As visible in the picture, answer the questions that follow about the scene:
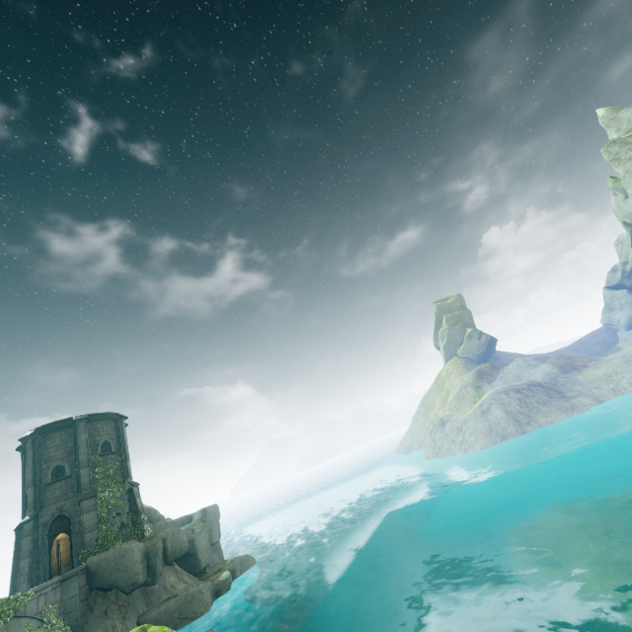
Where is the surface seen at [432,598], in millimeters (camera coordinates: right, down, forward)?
(8927, 21767, 24312)

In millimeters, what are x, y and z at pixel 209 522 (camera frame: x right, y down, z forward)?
(-9364, 18249, 27875)

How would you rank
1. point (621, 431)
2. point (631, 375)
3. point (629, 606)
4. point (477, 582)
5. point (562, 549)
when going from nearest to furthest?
point (629, 606)
point (562, 549)
point (477, 582)
point (621, 431)
point (631, 375)

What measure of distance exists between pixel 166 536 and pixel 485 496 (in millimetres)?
26146

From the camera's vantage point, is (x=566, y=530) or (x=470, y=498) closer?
(x=566, y=530)

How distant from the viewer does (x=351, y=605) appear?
87.1 feet

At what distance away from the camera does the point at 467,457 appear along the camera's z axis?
33.6 metres

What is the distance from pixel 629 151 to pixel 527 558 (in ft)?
161

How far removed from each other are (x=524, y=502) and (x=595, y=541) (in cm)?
564

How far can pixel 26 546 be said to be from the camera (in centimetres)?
2006

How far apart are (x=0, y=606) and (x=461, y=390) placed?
4589 cm

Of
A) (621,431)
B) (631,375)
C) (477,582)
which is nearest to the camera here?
(477,582)

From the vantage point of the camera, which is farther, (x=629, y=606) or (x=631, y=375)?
(x=631, y=375)

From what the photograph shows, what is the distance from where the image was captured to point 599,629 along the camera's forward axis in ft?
54.7

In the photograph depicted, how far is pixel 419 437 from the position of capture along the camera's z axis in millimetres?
59781

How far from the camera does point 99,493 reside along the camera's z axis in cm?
2247

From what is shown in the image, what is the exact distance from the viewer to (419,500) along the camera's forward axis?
37.4 meters

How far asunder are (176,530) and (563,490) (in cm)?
2931

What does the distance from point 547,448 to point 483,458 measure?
574cm

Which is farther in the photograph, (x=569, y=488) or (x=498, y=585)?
(x=569, y=488)

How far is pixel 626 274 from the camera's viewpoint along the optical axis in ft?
172

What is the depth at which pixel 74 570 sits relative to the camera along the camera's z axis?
17500 mm

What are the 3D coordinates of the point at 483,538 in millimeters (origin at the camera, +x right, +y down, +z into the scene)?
(12779, 17001, 24125)
